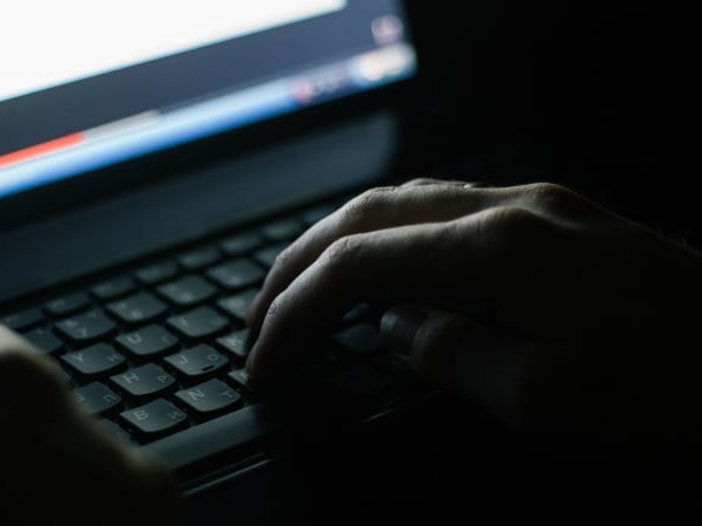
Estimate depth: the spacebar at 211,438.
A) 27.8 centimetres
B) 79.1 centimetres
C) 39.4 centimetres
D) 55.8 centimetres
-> C
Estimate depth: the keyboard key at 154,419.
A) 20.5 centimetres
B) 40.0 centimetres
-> B
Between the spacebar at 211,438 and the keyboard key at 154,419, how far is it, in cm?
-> 1.6 centimetres
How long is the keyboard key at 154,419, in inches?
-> 0.7 inches
